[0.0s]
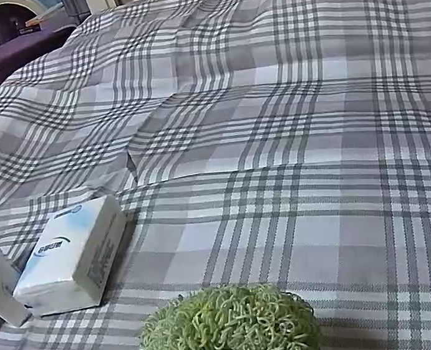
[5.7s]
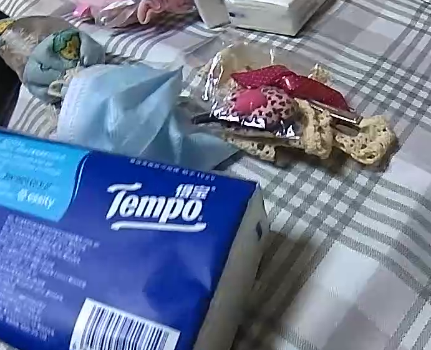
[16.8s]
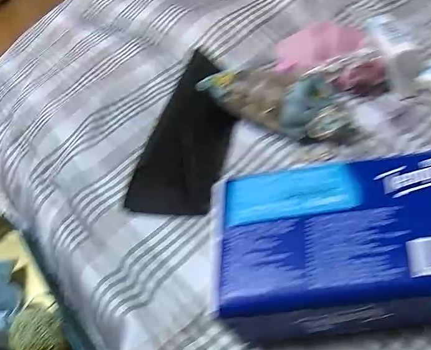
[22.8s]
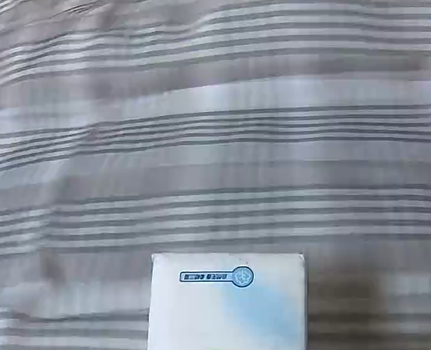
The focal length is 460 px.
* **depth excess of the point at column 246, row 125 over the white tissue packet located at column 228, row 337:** 23 cm
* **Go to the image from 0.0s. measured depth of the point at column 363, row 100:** 38 cm
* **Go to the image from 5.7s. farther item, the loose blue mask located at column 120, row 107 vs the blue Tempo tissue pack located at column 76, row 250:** The loose blue mask
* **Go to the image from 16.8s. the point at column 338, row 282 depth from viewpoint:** 23 cm
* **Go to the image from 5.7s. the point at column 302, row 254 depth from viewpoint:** 21 cm
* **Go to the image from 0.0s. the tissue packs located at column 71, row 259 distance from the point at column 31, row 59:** 122 cm
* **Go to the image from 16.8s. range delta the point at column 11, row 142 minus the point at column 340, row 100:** 15 cm
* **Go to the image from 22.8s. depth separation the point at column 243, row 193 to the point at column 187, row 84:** 8 cm
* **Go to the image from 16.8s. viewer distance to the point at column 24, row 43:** 74 cm
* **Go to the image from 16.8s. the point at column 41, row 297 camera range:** 44 cm
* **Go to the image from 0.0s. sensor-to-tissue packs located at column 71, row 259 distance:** 25 cm
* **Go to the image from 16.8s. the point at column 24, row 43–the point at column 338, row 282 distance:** 70 cm
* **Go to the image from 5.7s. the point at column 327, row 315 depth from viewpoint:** 19 cm
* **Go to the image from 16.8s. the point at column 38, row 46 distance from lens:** 70 cm
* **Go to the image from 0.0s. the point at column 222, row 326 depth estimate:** 12 cm
